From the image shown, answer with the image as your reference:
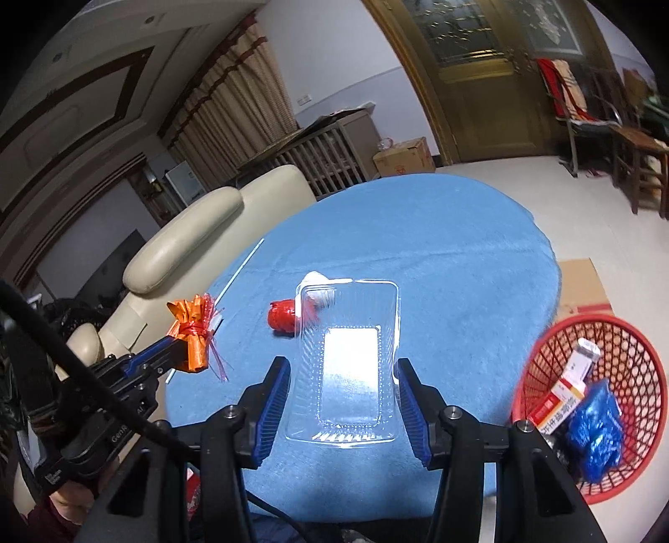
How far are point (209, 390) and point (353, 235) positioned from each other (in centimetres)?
45.3

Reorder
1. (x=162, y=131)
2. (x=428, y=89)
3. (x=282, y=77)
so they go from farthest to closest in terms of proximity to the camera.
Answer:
(x=162, y=131)
(x=282, y=77)
(x=428, y=89)

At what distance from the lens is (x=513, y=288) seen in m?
0.277

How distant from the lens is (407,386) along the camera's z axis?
0.328 feet

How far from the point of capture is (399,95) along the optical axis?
1.880 meters

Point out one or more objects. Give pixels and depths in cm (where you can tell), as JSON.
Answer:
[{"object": "boxed packet", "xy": [564, 384]}, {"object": "clear plastic tray", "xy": [349, 363]}, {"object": "blue table", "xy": [439, 250], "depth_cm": 40.2}, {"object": "red basket", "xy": [593, 401]}]

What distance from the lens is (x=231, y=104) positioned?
2.481 metres

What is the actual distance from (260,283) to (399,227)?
0.361 meters

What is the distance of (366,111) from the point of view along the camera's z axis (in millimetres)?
2070

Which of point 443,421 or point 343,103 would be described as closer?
point 443,421

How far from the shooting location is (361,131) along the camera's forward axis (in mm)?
2009

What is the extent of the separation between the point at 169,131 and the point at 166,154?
471 mm

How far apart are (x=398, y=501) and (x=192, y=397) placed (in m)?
0.425

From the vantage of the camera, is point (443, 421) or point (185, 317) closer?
point (443, 421)

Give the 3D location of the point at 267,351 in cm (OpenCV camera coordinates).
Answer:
(-12.2, 9.8, 42.2)

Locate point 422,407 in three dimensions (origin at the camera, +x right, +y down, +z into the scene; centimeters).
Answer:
(3.0, 4.1, 8.3)

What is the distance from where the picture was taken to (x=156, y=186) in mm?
3371

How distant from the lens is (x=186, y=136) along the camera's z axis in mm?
3104
